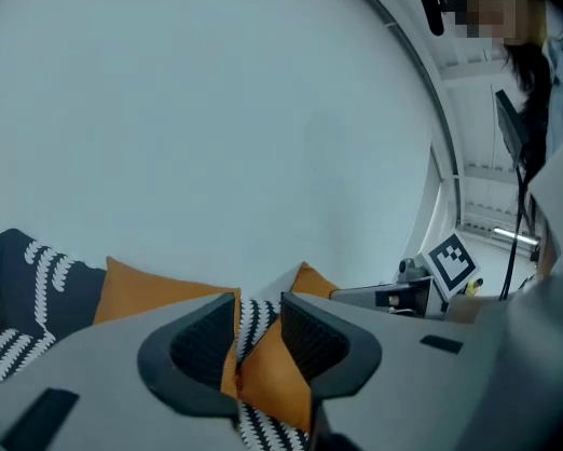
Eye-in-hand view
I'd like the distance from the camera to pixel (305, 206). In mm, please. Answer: Maybe 623 millimetres.
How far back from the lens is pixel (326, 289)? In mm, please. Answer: Depth: 594 millimetres.
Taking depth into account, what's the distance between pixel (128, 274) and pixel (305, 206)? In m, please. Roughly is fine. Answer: Roughly 0.60 metres.
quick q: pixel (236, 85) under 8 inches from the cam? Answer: no
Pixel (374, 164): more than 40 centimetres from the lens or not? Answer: yes
